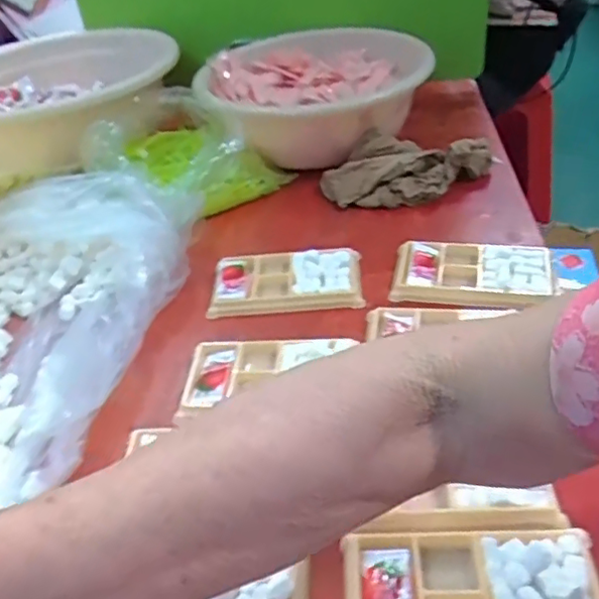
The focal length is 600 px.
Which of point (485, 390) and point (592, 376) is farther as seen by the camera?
point (485, 390)

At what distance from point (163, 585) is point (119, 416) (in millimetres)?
267

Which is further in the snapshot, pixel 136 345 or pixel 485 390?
pixel 136 345

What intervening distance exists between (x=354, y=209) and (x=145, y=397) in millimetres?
301

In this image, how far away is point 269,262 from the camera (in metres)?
0.581

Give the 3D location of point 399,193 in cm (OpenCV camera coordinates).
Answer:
(10.5, -11.1, 62.7)

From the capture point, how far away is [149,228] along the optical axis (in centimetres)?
54.3

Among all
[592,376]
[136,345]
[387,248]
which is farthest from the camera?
[387,248]

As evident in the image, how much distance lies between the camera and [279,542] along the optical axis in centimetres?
23.0

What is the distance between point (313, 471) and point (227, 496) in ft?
0.111

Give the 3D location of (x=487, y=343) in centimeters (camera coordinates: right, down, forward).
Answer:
(7.5, 1.7, 23.9)

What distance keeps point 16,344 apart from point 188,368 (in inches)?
6.46

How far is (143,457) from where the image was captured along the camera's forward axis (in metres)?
0.213

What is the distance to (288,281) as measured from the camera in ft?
1.788

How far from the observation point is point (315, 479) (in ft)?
0.735

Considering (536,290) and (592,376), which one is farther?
(536,290)

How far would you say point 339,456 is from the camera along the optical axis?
227mm

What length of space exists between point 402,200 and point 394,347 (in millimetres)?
401

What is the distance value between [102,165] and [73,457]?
33.4 cm

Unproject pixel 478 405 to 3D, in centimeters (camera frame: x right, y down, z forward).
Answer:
(6.9, 4.1, 23.0)

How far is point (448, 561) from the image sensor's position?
347 mm

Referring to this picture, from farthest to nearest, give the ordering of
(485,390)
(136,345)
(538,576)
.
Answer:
(136,345) → (538,576) → (485,390)

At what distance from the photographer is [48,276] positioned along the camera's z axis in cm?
57.8
